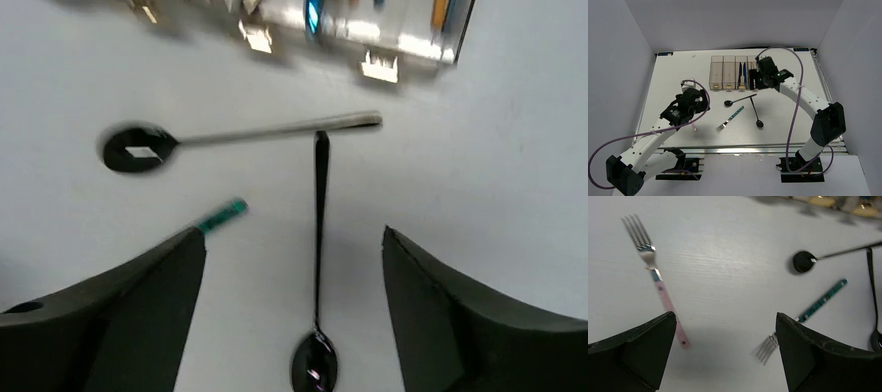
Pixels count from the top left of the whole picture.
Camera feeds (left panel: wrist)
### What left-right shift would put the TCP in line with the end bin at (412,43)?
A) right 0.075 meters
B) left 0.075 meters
A)

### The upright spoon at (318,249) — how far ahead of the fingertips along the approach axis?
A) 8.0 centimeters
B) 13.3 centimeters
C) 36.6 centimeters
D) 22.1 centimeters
A)

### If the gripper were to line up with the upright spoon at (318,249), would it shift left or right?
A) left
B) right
B)

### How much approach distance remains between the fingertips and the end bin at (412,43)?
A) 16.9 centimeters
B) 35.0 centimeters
A)

